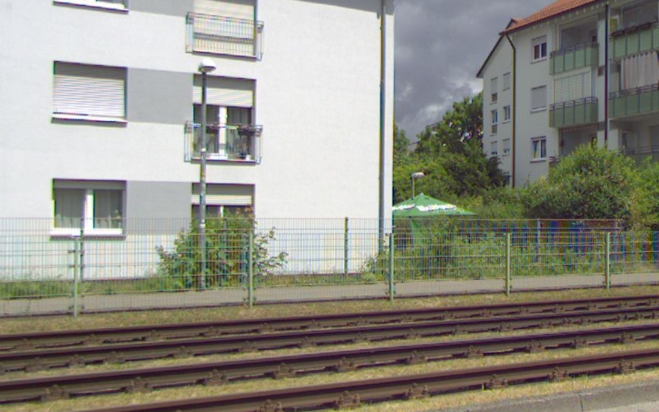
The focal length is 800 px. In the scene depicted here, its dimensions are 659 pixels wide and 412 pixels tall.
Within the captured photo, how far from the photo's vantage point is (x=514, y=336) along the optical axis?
31.0 feet

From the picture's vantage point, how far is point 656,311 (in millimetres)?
12103

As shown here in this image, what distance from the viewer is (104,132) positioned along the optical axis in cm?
2093

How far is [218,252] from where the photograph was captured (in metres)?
15.4

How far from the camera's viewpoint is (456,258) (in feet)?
58.4

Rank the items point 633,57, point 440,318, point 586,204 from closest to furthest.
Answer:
point 440,318 → point 586,204 → point 633,57

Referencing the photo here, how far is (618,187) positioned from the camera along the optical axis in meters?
20.8

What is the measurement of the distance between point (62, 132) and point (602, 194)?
45.0 feet

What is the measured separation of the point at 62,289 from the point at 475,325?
728 cm

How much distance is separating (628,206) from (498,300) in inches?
364

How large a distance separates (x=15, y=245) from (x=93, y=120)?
11.1 feet

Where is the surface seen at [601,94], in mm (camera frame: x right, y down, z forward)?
(13590, -5345, 38528)

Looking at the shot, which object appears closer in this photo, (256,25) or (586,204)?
(586,204)

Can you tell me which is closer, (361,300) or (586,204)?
(361,300)

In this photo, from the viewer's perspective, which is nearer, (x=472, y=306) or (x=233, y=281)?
(x=472, y=306)

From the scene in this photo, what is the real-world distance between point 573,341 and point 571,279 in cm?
665

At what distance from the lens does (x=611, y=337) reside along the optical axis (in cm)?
977

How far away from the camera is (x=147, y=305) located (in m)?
12.2

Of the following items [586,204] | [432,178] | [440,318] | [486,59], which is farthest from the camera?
[486,59]

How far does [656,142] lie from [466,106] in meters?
37.0

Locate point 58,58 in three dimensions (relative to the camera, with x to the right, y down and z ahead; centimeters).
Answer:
(-658, -348, 2072)

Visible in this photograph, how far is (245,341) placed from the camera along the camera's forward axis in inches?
382

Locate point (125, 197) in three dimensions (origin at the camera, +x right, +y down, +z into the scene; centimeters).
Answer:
(-508, -22, 2111)
